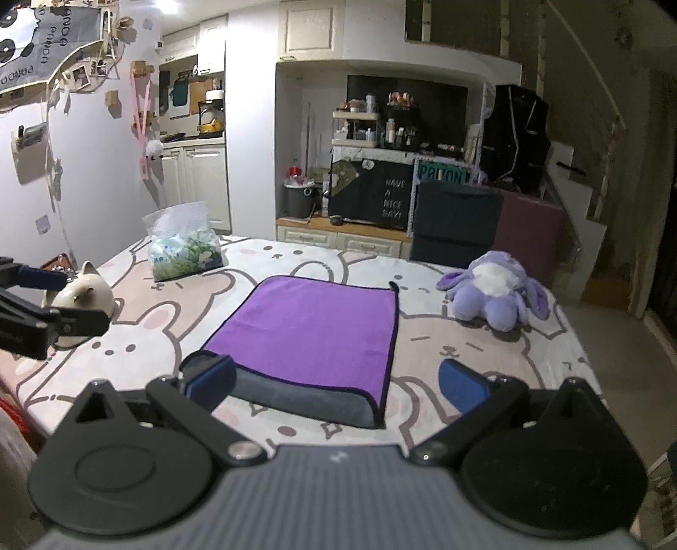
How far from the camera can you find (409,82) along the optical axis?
2.03 m

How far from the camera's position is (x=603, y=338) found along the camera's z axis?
1.67 metres

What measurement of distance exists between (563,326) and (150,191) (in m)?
1.55

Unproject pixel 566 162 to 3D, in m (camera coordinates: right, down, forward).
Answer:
(1.563, -0.855, 1.614)

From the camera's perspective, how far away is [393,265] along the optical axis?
76.1 centimetres

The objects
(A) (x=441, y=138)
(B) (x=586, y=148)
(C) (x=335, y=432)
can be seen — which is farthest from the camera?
(A) (x=441, y=138)

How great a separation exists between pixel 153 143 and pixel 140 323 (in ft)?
3.15

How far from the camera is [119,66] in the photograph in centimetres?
75.6

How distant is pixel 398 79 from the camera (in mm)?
2032

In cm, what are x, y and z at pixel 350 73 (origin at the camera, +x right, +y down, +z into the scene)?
(10.0, -170.5, 209.7)

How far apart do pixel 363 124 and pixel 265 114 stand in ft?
2.38

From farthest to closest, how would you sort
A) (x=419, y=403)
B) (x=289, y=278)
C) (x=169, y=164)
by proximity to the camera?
(x=169, y=164) > (x=289, y=278) > (x=419, y=403)

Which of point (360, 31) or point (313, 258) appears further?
point (360, 31)

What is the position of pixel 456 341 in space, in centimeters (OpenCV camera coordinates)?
(21.0, 9.6, 52.7)

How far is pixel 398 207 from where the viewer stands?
2236mm

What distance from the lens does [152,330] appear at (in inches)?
19.89

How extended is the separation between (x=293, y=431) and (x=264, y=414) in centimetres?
4.8

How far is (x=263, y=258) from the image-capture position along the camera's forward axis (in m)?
0.77

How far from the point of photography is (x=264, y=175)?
226.7 cm

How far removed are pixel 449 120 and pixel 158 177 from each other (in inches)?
81.81

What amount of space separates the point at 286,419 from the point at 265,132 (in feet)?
7.25

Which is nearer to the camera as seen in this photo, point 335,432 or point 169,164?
point 335,432

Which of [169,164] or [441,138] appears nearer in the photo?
[441,138]
